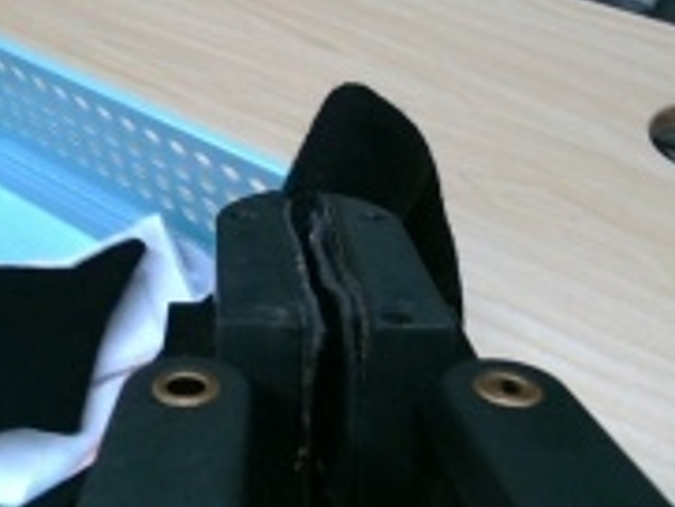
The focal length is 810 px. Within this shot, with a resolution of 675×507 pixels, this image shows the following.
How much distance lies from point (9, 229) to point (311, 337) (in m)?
0.38

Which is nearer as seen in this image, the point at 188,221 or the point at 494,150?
the point at 188,221

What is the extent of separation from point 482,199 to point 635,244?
7.5 cm

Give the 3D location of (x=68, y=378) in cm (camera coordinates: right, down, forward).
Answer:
(-11.4, 5.3, 33.4)

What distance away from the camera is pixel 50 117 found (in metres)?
0.41

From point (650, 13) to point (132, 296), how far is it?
1341mm

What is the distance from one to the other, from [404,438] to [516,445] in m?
0.02

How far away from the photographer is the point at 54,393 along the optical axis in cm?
33.1

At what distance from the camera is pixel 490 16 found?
0.52m

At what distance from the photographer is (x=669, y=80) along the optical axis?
48.2cm

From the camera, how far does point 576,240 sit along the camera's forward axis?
0.42 meters

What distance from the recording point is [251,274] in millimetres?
88

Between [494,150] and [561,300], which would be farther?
[494,150]

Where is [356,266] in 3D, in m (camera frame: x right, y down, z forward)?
(0.002, 0.001, 0.091)

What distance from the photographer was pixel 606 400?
14.54 inches

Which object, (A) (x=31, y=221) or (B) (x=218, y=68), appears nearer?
(A) (x=31, y=221)

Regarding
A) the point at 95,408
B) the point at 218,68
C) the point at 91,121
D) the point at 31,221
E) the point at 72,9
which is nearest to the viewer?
the point at 95,408

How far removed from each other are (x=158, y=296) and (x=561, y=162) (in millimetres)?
227

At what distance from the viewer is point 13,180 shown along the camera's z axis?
0.44 meters

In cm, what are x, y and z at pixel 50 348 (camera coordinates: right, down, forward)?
(-12.4, 4.1, 34.0)

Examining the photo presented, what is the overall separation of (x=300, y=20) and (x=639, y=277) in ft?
0.85

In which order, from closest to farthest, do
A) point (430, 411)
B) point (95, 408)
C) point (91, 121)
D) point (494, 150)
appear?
point (430, 411) → point (95, 408) → point (91, 121) → point (494, 150)

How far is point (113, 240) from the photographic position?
0.39 meters
